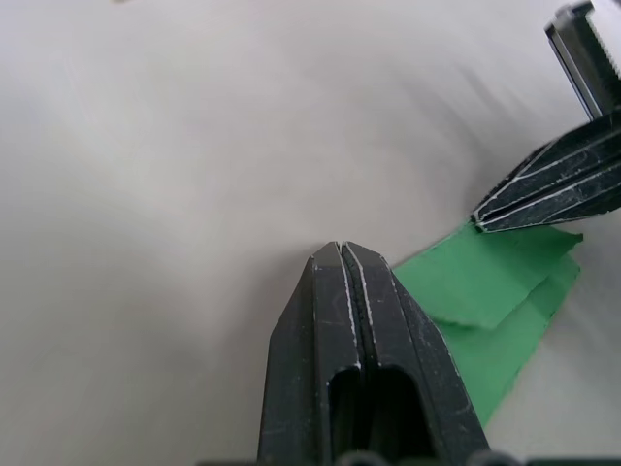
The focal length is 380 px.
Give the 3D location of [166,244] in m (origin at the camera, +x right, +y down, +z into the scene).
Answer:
(-0.033, 0.003, 0.089)

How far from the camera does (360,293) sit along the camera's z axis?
70mm

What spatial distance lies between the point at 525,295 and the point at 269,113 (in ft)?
0.325

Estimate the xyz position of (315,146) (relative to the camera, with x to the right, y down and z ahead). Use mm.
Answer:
(2, -27, 120)

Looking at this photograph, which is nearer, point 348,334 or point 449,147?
point 348,334

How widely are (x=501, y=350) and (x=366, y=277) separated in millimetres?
61

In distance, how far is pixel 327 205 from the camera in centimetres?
11.1

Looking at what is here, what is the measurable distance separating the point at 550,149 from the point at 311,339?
0.349 feet

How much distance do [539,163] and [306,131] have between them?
2.97 inches

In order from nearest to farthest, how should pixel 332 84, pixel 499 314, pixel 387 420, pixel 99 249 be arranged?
pixel 387 420 → pixel 99 249 → pixel 499 314 → pixel 332 84

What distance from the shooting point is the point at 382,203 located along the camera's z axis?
4.66 inches

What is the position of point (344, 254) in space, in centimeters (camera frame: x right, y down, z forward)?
(0.7, 0.5, 8.3)

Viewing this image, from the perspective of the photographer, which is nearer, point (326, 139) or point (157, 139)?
point (157, 139)

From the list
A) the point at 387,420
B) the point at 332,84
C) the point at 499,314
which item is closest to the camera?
the point at 387,420

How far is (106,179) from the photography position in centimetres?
9.0

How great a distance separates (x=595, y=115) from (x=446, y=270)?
0.101 meters

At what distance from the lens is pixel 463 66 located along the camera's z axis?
0.589 ft

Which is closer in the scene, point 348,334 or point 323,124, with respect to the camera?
point 348,334

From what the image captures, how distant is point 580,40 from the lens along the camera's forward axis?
14.8cm

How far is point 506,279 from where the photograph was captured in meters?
0.119

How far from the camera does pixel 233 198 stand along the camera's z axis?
10.1 centimetres

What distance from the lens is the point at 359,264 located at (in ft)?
0.249

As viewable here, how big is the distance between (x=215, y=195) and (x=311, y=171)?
31 millimetres
